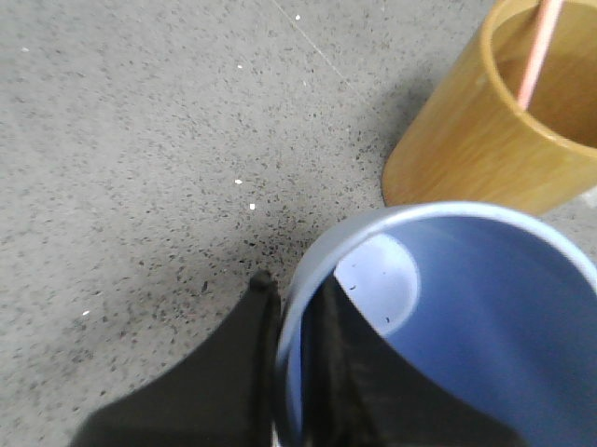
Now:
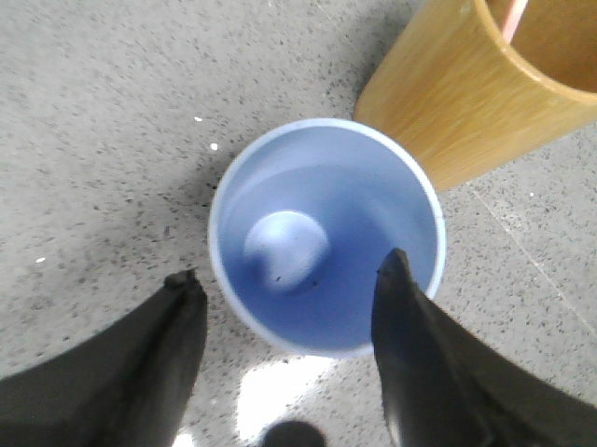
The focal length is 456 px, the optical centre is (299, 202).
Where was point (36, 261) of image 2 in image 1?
[82, 314]
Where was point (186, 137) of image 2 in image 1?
[226, 198]
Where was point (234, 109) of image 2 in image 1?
[271, 172]
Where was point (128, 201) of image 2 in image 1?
[171, 257]
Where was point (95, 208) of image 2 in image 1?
[140, 263]
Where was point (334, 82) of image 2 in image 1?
[363, 148]
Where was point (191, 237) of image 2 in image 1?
[228, 291]
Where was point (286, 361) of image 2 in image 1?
hidden
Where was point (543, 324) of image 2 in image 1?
hidden
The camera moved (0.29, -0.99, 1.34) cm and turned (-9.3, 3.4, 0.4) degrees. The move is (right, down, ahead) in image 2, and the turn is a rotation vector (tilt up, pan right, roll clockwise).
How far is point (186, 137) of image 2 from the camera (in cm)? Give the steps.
In image 1: (226, 198)
Lens distortion: small
With the camera's turn undone = (226, 198) rotated by (9.3, -3.4, -0.4) degrees = (196, 123)
Shift in y = 123 - 137 = -14 px
Pixels from centre = 123 - 202 = -79 px
Depth = (focal length · move down - pixels from centre · move ahead) / shift = (456 · (-0.99) - (-79) · 1.34) / (-14) = (-451.44 - (-105.86)) / (-14) = -345.58 / (-14) = 24.7 cm
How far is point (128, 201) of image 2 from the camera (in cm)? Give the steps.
In image 1: (171, 257)
Lens distortion: small
With the camera's turn undone = (171, 257) rotated by (9.3, -3.4, -0.4) degrees = (142, 184)
Shift in y = 184 - 201 = -17 px
Pixels from centre = 184 - 202 = -18 px
Depth = (focal length · move down - pixels from centre · move ahead) / shift = (456 · (-0.99) - (-18) · 1.34) / (-17) = (-451.44 - (-24.12)) / (-17) = -427.32 / (-17) = 25.1 cm
